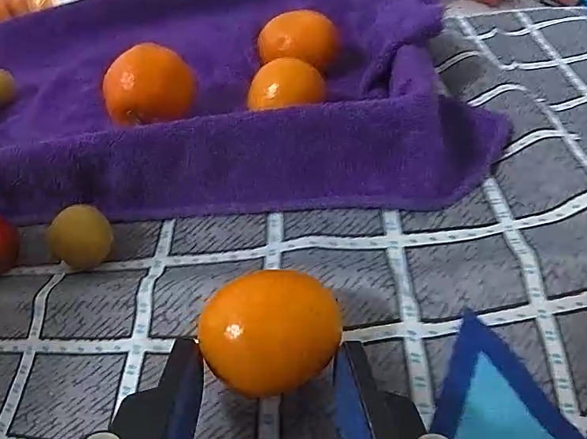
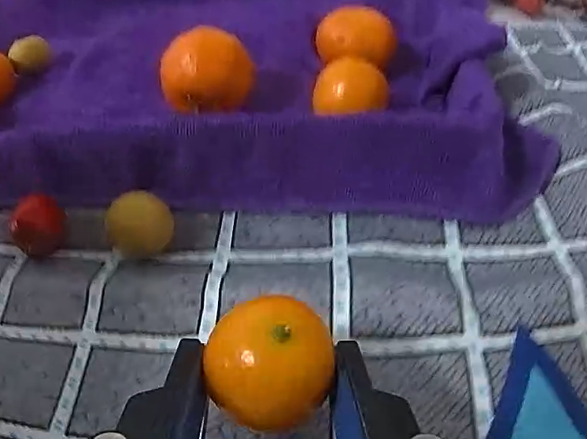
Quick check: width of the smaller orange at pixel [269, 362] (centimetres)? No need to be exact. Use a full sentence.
For the smaller orange at pixel [269, 362], the width is 3cm.

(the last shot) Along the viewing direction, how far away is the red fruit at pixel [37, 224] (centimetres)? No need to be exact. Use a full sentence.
In camera coordinates, the red fruit at pixel [37, 224] has a depth of 17cm.

